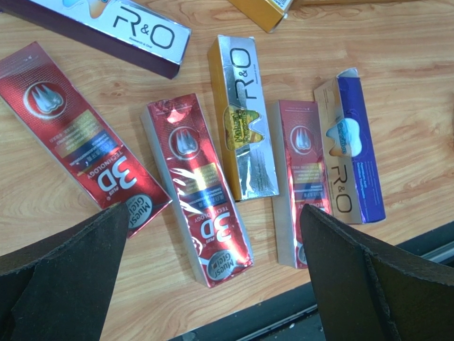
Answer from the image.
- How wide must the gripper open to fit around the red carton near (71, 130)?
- 5.5 cm
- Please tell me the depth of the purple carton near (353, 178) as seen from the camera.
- 37.4 cm
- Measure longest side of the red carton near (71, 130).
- 19.2 cm
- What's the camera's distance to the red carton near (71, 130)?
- 28.1 cm
